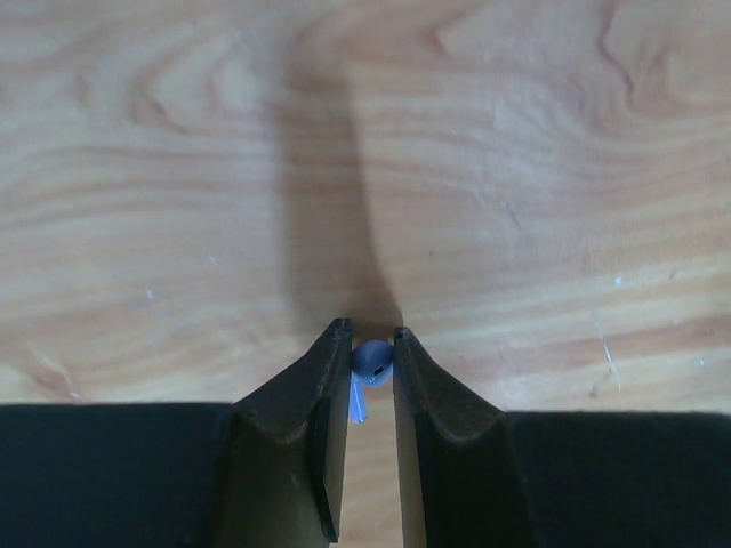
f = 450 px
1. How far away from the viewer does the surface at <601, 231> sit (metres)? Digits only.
0.134
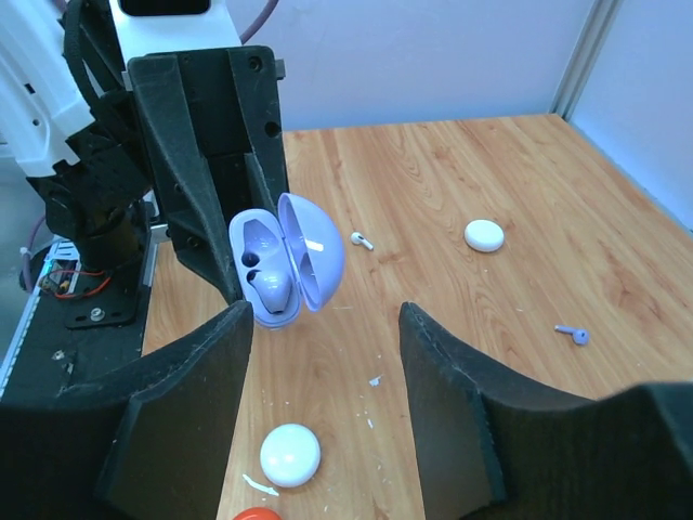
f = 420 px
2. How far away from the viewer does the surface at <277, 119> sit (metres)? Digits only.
0.205
